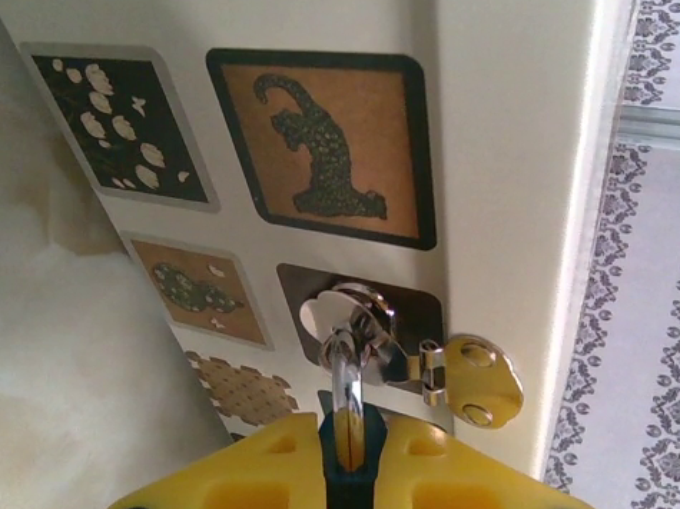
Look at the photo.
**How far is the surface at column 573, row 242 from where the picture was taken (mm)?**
Close to 64 mm.

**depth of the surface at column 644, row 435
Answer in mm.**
635 mm, roughly.

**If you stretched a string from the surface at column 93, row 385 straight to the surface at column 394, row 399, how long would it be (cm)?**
Roughly 6.8 cm in a straight line.

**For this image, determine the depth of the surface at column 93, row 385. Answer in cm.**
Maybe 12.5 cm.

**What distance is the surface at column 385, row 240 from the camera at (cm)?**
It's 7.5 cm away.

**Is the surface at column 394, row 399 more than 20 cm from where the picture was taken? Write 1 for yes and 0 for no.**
0

